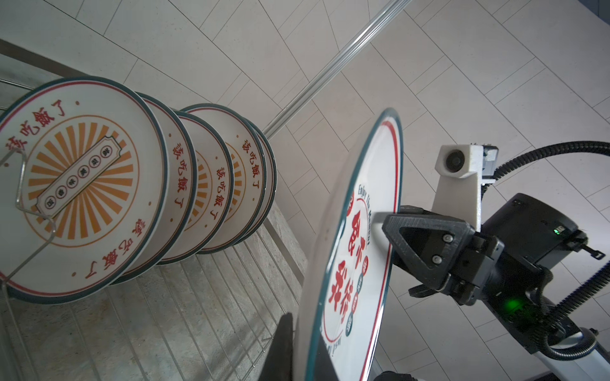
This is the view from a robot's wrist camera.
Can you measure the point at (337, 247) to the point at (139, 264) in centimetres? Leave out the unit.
19.8
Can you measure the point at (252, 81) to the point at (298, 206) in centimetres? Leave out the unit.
42.1
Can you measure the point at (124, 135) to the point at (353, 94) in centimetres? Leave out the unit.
72.4
